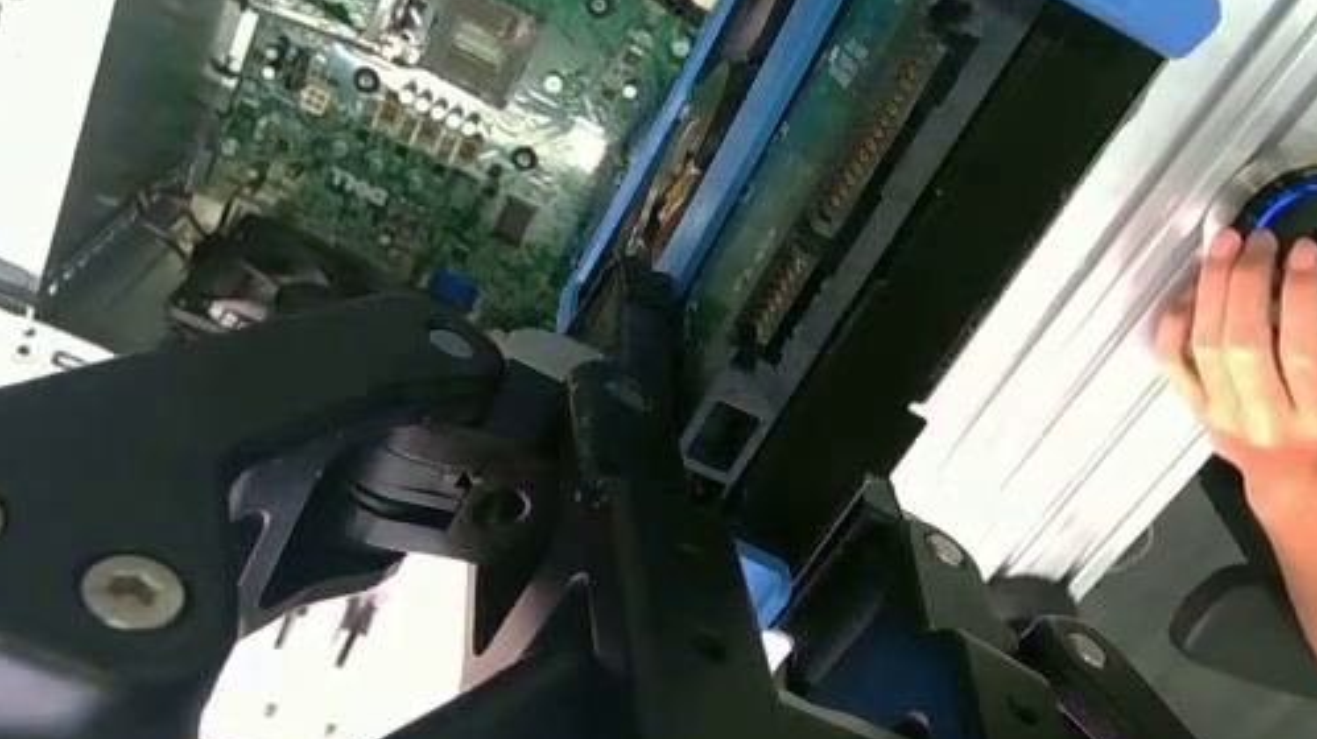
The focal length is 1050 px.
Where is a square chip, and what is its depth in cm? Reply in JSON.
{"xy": [484, 35], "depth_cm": 44.0}
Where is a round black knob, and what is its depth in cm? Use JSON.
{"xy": [1315, 201], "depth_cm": 47.0}
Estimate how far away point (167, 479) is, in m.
0.076
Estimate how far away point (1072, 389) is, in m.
0.564
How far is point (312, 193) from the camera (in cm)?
47.5
